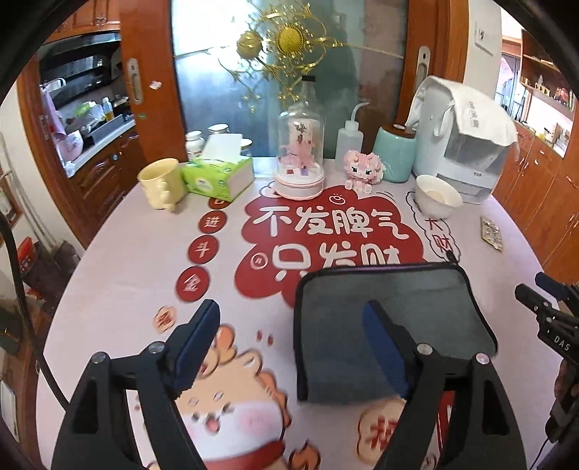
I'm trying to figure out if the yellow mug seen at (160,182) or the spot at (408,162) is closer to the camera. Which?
The nearer one is the yellow mug seen at (160,182).
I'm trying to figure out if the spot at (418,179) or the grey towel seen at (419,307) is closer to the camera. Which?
The nearer one is the grey towel seen at (419,307).
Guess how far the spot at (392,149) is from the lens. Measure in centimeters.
It's about 44.5 cm away.
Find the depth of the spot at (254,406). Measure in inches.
It's 7.8 in away.
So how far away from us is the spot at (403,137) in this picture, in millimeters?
I'd estimate 420 mm.
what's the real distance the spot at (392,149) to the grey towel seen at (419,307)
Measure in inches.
Straight line: 14.3 in.
